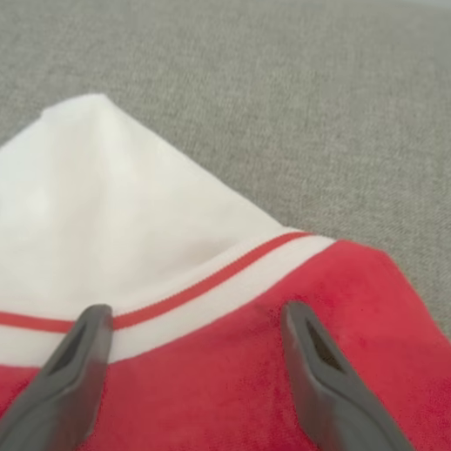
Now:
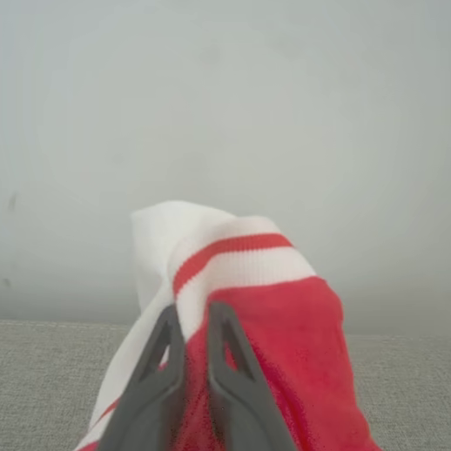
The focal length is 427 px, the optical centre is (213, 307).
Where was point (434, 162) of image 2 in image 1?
out of view
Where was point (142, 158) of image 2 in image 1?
out of view
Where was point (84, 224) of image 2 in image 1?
out of view
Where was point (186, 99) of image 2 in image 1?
out of view
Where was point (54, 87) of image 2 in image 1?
out of view
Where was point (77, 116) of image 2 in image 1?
out of view
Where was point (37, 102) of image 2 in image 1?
out of view
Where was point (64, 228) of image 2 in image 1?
out of view
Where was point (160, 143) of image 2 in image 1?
out of view
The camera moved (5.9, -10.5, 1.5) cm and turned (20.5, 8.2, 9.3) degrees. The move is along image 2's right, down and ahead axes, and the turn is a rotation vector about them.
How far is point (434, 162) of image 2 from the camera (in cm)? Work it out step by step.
In image 1: out of view, so can't triangulate
Depth: about 30.6 cm
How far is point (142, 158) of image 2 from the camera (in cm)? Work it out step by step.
In image 1: out of view, so can't triangulate
Depth: about 30.4 cm
